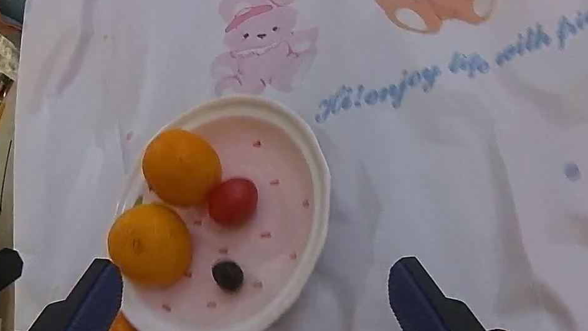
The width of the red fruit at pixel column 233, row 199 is 0.04 meters.
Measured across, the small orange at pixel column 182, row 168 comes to 0.06 meters.
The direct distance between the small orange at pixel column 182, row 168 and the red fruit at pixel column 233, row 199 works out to 0.04 meters.
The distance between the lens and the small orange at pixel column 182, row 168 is 0.27 meters.
